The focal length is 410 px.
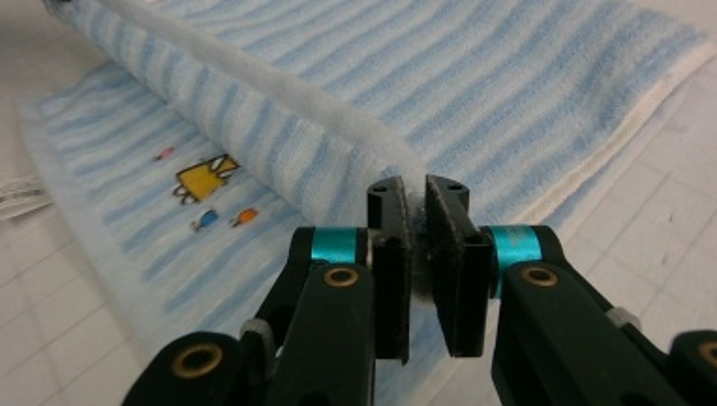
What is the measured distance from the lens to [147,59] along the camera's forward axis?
0.20 metres

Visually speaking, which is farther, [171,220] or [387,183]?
[171,220]

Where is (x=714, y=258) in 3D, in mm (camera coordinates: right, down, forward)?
(122, 19, 135)

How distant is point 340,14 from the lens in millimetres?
254

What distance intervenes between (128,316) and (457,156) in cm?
14.2

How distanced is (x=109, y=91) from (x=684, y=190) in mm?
286

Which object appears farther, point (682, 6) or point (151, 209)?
point (682, 6)

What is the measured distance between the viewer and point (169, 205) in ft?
0.59

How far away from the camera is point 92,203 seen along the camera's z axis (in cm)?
18.5

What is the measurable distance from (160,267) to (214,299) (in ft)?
0.10

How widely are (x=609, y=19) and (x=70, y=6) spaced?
27.3cm

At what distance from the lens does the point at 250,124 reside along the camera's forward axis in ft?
0.56

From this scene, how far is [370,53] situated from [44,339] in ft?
0.64

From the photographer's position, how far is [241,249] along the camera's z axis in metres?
0.16

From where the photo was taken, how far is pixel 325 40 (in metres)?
0.24

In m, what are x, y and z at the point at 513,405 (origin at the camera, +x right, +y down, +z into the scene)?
(0.026, 0.034, 0.067)

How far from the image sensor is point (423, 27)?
23.5 cm

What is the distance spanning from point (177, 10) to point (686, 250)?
31.6cm

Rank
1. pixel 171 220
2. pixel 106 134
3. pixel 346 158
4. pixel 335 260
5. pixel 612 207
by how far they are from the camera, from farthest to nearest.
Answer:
1. pixel 106 134
2. pixel 171 220
3. pixel 612 207
4. pixel 346 158
5. pixel 335 260

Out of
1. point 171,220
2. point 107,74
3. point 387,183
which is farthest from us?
point 107,74

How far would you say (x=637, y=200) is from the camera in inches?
5.99

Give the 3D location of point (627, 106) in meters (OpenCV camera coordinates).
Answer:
(0.123, -0.044, 0.180)

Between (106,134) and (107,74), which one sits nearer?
(106,134)
